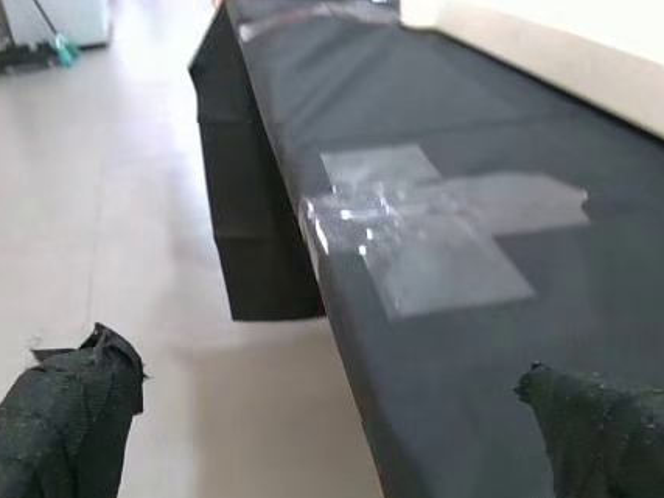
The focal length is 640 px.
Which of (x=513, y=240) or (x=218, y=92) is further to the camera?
(x=218, y=92)

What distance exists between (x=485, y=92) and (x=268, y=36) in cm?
24.5

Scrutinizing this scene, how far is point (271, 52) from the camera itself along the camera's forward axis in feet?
1.815

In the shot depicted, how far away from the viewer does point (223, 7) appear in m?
0.811

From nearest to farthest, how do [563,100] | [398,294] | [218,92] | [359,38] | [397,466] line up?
[397,466]
[398,294]
[563,100]
[359,38]
[218,92]

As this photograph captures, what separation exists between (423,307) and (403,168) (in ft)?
0.389

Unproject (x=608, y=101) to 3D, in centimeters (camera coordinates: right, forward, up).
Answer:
(16.4, 39.4, 8.6)

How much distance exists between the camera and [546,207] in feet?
0.979

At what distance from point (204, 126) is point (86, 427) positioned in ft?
3.001

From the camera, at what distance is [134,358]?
0.321 feet

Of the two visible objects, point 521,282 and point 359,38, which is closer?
point 521,282

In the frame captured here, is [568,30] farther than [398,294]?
Yes

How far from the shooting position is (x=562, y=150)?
0.352m

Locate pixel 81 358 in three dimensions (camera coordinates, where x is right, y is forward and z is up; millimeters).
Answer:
(-35, 87, -16)

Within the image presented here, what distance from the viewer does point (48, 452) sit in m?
0.067

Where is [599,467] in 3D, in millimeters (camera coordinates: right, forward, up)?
(35, 82, -29)

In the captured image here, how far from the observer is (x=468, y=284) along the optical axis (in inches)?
9.89

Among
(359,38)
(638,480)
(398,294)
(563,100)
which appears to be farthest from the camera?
(359,38)

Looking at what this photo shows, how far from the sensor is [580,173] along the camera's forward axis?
32.7cm

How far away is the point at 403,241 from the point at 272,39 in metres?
0.370

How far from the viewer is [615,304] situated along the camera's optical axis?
237 millimetres

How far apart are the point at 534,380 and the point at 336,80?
1.301 feet

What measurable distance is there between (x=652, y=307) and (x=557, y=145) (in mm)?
146
